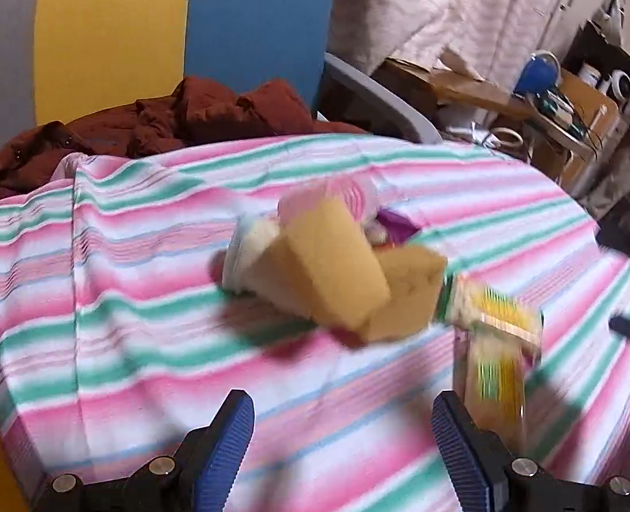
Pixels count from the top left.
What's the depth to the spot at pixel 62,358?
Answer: 18.4 centimeters
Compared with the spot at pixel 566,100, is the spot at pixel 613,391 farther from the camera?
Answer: No
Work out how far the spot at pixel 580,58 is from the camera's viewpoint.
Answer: 147.9 centimeters
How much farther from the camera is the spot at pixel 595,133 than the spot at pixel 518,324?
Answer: 107.9 centimeters
